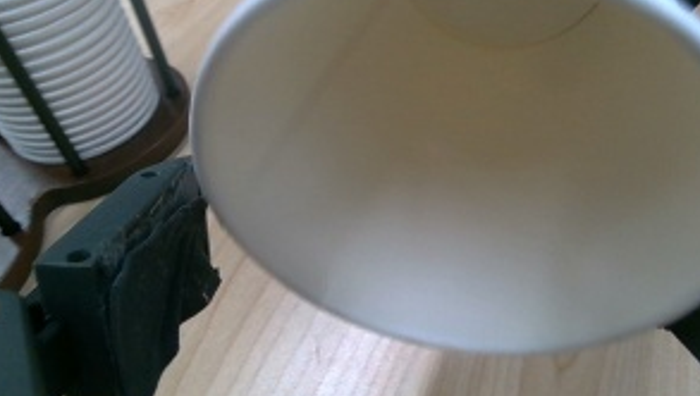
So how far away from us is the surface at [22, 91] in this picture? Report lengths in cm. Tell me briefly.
20.5 centimetres.

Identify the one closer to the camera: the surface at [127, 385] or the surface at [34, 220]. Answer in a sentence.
The surface at [127, 385] is closer to the camera.

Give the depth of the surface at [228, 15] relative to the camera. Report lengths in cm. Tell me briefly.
Depth: 35.5 centimetres.

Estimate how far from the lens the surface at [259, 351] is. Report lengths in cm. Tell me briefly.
Somewhere near 19.1 centimetres.

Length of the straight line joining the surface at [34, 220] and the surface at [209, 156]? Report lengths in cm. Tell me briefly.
roughly 20.6 centimetres

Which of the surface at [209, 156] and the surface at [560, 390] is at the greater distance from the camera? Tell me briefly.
The surface at [560, 390], I'd say.

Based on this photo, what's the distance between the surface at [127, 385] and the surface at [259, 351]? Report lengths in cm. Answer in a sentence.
The distance is about 12.3 centimetres.

